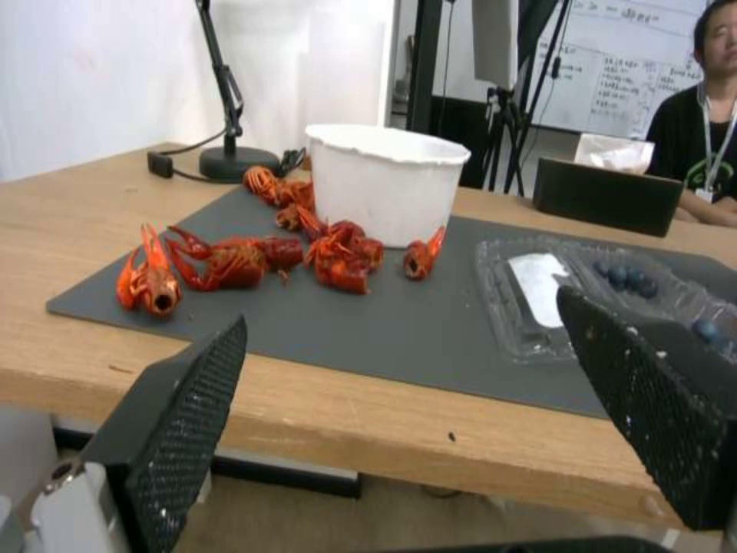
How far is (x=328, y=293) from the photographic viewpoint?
36.1 cm

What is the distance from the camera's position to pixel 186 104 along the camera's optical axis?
856 millimetres

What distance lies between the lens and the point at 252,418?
22.8cm

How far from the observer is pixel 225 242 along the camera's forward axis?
0.364m

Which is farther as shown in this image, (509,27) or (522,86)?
(522,86)

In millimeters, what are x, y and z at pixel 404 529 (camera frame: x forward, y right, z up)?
(1093, 108, -545)

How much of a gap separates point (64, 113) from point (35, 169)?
5.65 inches

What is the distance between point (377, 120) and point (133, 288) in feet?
1.953

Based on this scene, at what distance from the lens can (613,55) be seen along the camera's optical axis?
2.389 meters

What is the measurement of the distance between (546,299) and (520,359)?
0.070 metres

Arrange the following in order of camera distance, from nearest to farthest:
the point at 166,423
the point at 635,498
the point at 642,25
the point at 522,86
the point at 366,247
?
the point at 166,423 < the point at 635,498 < the point at 366,247 < the point at 522,86 < the point at 642,25

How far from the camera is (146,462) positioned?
69 millimetres

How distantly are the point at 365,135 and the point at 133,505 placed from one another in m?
0.584

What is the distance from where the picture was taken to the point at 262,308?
0.326 metres

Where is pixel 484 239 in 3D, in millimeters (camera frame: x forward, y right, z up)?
(548, 171, 46)

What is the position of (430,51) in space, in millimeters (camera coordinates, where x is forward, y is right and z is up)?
(901, 150, 415)

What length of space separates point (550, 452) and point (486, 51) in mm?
1481

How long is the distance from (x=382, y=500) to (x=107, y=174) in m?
0.966

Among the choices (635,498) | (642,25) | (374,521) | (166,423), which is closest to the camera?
(166,423)

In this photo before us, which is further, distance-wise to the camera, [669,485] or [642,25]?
[642,25]

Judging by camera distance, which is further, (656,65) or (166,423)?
(656,65)

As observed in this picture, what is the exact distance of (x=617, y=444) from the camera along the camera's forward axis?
234mm

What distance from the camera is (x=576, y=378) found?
289 mm
